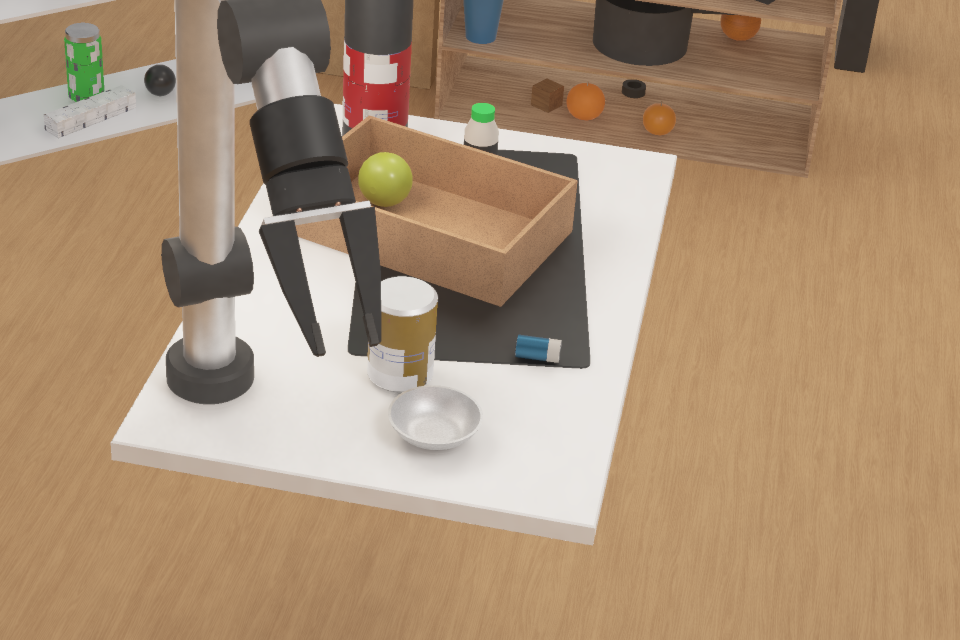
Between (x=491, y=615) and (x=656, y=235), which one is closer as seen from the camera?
(x=656, y=235)

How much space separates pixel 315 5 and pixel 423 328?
494mm

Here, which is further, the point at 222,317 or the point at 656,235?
the point at 656,235

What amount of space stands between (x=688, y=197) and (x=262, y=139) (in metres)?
2.128

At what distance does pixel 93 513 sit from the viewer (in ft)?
8.961

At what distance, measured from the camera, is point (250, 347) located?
6.656 ft

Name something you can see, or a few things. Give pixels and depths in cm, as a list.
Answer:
- battery [538,348]: 207.5 cm
- can [404,335]: 197.7 cm

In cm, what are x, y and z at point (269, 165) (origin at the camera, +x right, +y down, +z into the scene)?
(-17.8, -13.1, 155.0)

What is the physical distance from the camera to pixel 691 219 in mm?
3530

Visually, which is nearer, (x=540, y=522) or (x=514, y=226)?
(x=540, y=522)

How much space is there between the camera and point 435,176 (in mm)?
2376

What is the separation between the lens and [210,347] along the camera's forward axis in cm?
196.9

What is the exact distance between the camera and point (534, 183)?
2308 millimetres

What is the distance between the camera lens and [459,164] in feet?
7.705

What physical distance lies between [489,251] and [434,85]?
1827 millimetres

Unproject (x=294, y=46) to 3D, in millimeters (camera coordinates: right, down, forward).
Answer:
(-159, -235, 1573)

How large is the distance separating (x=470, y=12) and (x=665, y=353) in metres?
0.909

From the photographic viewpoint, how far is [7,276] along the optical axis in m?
3.227
